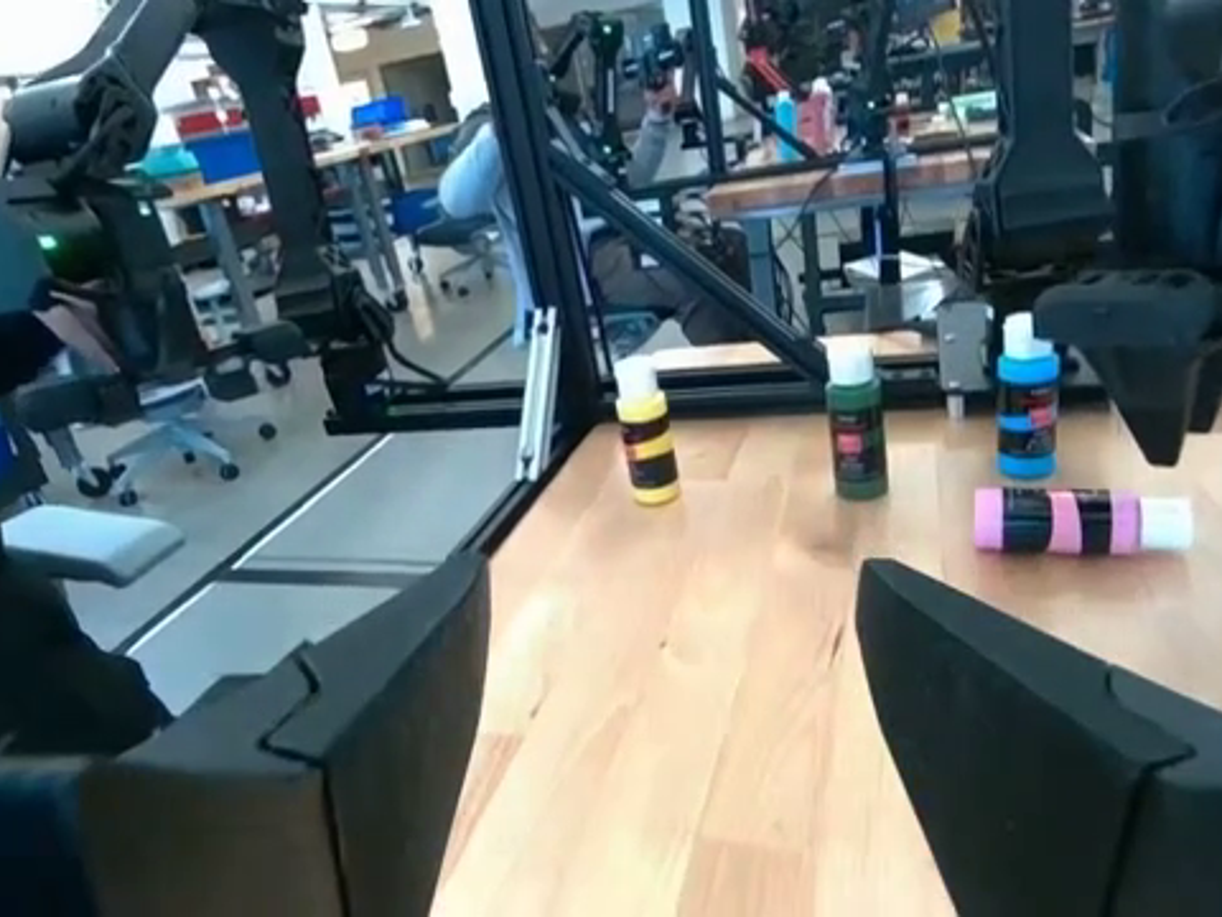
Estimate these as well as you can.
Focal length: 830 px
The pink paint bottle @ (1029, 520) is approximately 3.3 cm in width.
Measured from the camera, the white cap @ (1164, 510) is 41.8 cm away.
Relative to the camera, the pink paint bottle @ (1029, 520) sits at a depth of 43.0 cm.
